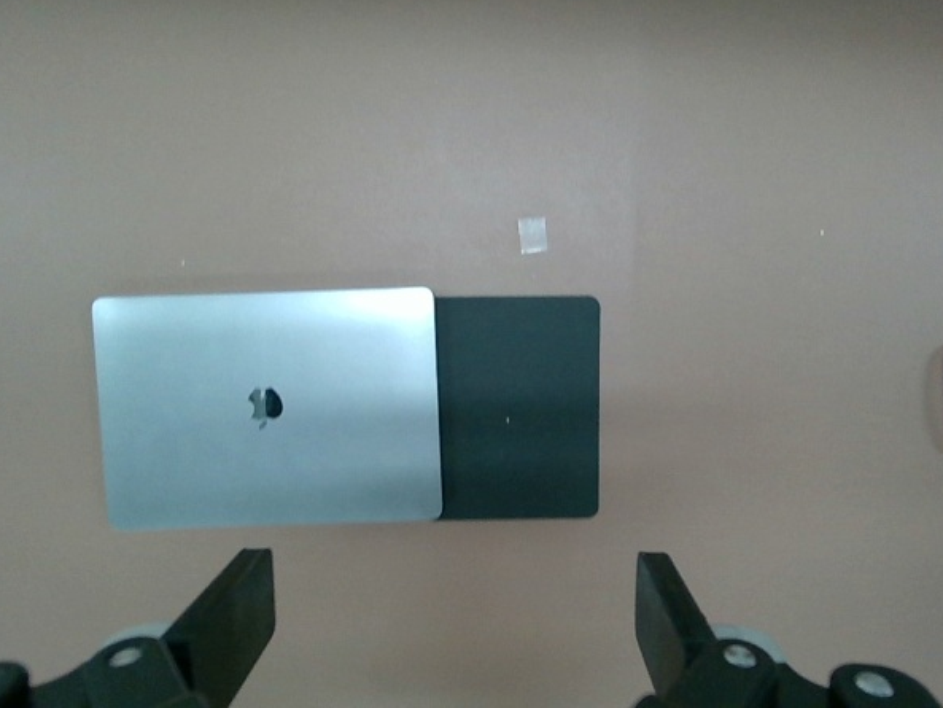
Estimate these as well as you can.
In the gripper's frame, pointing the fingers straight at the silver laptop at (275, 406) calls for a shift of 185 millimeters left and 37 millimeters down.
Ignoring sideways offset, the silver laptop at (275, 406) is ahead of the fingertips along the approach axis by 382 millimeters.
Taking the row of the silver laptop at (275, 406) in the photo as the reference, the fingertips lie below it.
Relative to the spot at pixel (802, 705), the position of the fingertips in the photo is higher.
